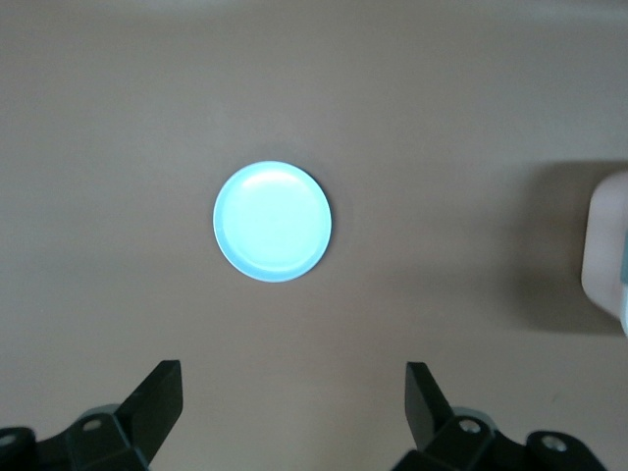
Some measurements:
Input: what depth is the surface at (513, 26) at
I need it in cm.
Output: 52.3cm
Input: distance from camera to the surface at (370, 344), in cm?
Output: 61.7cm
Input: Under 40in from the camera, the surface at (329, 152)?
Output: yes
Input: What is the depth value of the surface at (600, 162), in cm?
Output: 53.7cm
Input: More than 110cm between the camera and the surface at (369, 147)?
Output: no
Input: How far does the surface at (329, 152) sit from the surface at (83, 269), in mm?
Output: 468mm
